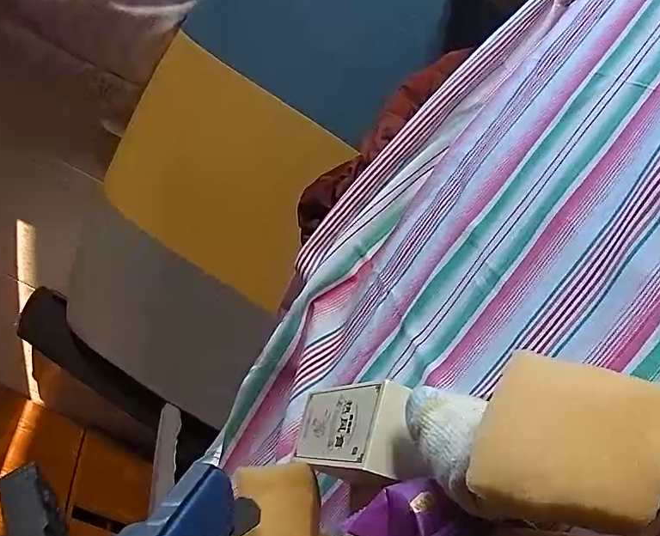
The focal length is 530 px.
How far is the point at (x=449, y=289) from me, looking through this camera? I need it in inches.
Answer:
Around 14 in.
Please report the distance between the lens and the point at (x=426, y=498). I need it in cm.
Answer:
It's about 22 cm away.
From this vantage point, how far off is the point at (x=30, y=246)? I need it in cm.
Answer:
The camera is 133 cm from the point at (x=30, y=246).
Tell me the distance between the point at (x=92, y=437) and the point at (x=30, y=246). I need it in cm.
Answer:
Estimated: 65 cm.
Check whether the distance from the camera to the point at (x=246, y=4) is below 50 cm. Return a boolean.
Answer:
false
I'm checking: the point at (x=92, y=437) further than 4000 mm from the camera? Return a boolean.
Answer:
false
